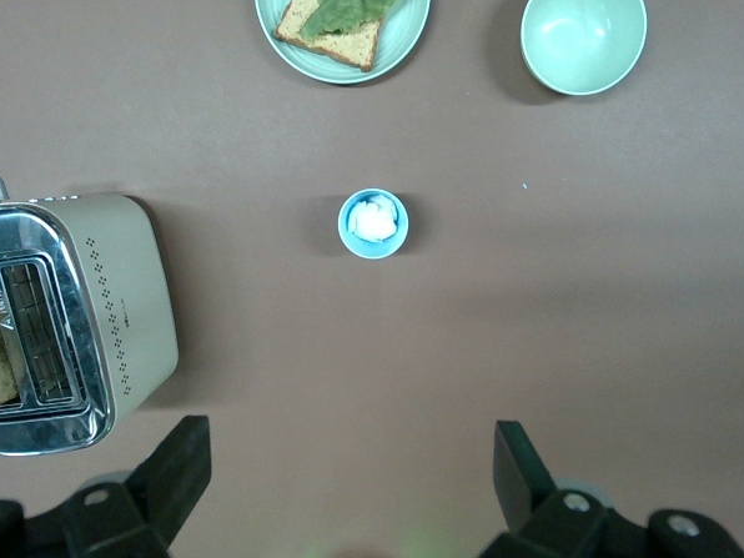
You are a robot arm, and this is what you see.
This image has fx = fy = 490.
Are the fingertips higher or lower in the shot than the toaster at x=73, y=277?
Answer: Lower
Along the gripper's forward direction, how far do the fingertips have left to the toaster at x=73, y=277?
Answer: 28.9 centimeters
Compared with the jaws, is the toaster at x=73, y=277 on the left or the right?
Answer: Left
